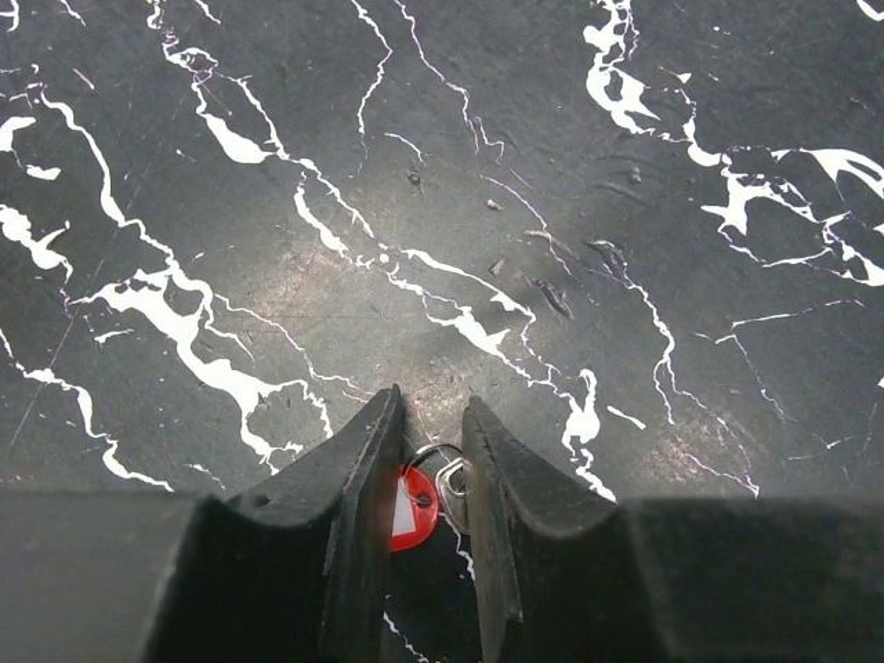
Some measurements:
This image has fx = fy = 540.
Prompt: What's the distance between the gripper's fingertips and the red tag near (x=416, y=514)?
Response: Around 3.0 cm to the red tag near (x=416, y=514).

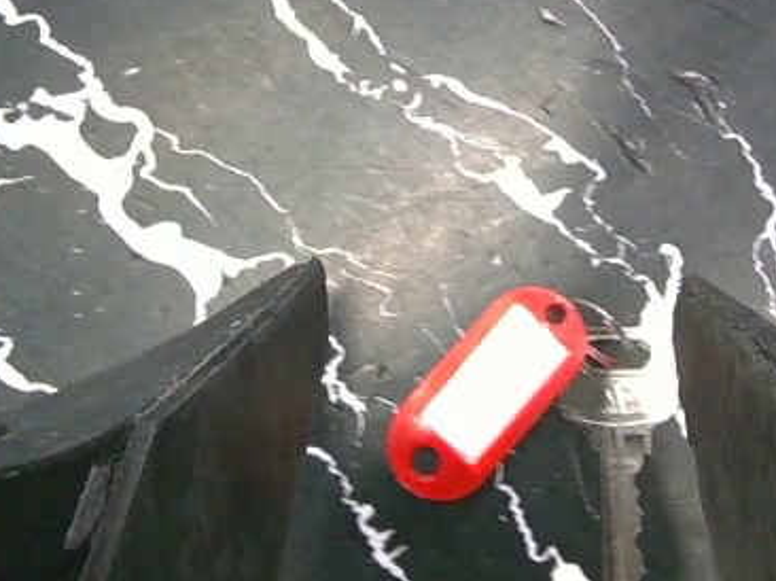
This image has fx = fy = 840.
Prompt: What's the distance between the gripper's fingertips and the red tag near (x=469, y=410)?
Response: Around 3.2 cm to the red tag near (x=469, y=410).

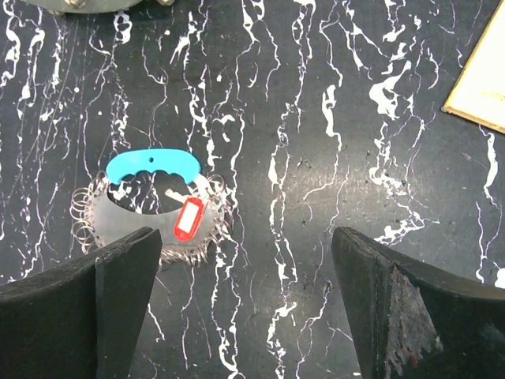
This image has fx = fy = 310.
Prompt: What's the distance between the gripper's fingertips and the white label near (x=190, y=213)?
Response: Around 19.1 cm to the white label near (x=190, y=213).

